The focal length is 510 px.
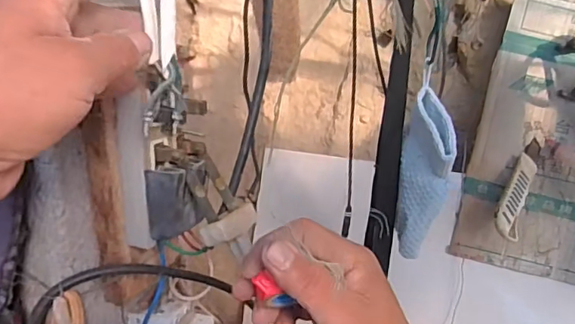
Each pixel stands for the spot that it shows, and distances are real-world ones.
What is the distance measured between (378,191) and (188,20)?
0.555 m

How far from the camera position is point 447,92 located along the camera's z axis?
0.874 meters

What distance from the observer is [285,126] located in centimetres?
88.1

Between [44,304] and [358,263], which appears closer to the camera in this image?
[358,263]

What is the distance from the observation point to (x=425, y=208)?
0.478 metres

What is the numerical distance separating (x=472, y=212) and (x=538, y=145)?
14.6 centimetres

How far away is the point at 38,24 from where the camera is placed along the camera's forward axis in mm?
272

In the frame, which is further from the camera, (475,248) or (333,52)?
(333,52)

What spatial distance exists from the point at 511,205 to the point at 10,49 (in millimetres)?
630

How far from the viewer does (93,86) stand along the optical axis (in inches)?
10.84

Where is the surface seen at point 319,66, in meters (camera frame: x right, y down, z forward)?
(0.060, -0.157, 0.866)

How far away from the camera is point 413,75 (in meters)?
0.831

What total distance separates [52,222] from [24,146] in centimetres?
17.5

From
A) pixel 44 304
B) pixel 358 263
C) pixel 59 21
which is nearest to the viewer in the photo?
pixel 59 21

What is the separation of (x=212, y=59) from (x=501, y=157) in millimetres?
511

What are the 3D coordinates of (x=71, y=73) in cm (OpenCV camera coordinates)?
(-9.4, -3.9, 26.4)

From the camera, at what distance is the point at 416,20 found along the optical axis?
2.670 ft

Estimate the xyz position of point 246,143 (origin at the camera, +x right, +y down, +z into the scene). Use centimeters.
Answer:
(-3.1, -1.5, 46.8)

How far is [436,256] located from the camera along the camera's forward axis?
2.548ft

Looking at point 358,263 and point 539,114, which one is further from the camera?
point 539,114

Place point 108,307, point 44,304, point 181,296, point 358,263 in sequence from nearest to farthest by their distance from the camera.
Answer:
1. point 358,263
2. point 44,304
3. point 108,307
4. point 181,296

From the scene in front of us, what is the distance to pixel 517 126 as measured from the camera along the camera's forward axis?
0.739m

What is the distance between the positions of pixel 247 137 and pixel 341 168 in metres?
0.379
